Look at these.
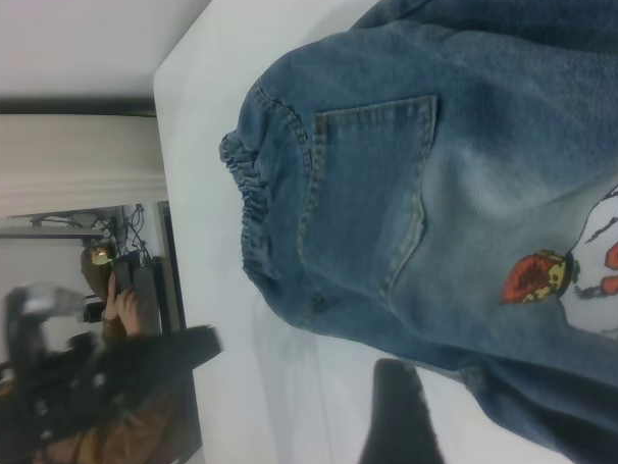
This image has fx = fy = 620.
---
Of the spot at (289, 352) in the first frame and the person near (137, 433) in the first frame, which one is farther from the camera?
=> person near (137, 433) in the first frame
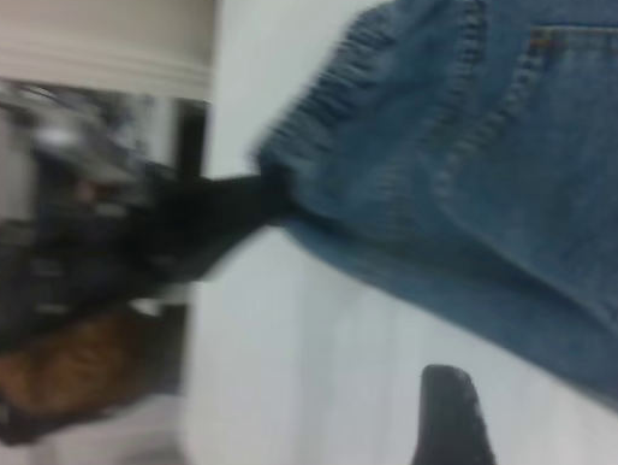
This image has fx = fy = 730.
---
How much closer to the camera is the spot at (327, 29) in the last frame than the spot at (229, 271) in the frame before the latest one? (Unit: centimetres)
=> 12.8
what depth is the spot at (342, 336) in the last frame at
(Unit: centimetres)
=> 53.4
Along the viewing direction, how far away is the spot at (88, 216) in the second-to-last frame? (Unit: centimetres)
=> 244.9
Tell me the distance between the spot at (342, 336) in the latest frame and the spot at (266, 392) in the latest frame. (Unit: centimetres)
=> 16.0
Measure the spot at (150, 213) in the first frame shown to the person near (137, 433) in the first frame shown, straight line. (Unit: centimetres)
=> 70.2
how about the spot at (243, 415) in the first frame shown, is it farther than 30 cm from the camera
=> Yes.
